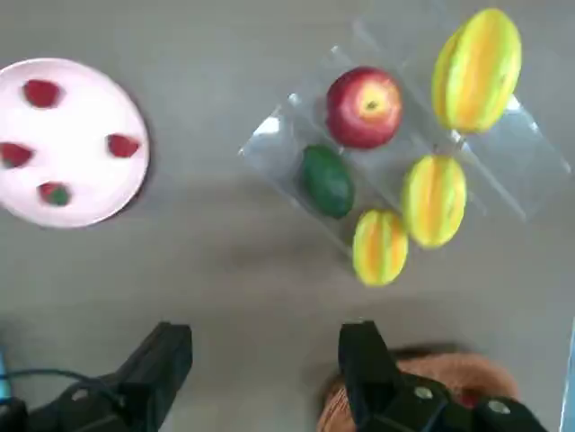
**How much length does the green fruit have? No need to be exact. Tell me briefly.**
10 centimeters or so.

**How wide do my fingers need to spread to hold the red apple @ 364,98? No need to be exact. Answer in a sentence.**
I'd say 7 centimeters.

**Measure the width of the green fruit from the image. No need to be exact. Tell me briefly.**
Somewhere near 5 centimeters.

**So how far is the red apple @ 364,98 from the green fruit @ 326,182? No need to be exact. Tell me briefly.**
Around 12 centimeters.

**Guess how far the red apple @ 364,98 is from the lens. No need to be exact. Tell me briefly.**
Roughly 33 centimeters from the viewpoint.

